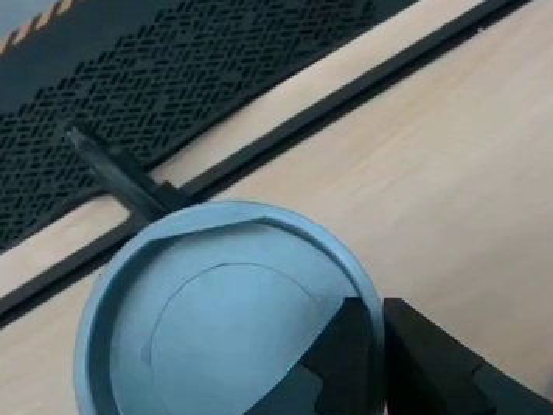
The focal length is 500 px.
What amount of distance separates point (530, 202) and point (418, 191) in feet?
0.134

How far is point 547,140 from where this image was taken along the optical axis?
179 millimetres

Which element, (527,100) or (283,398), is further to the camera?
(527,100)

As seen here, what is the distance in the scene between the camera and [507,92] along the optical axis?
0.186m

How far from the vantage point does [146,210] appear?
213 mm

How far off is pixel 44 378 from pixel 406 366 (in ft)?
0.508

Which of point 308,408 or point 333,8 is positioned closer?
point 308,408

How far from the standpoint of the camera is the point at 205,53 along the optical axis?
0.565m

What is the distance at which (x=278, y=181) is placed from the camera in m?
0.191

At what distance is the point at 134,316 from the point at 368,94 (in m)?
0.136

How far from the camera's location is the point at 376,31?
24.4 cm

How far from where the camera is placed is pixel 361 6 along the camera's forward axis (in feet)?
1.795

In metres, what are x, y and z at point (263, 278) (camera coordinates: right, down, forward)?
(-0.003, 0.016, 0.112)

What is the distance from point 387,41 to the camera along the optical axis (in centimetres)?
23.9

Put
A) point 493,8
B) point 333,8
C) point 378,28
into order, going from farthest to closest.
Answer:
1. point 333,8
2. point 378,28
3. point 493,8

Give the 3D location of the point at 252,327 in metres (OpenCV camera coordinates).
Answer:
(-0.005, 0.027, 0.111)

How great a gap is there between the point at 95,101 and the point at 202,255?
1.650ft

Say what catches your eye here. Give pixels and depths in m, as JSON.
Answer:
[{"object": "silver-topped can", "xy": [216, 324], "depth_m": 0.113}]
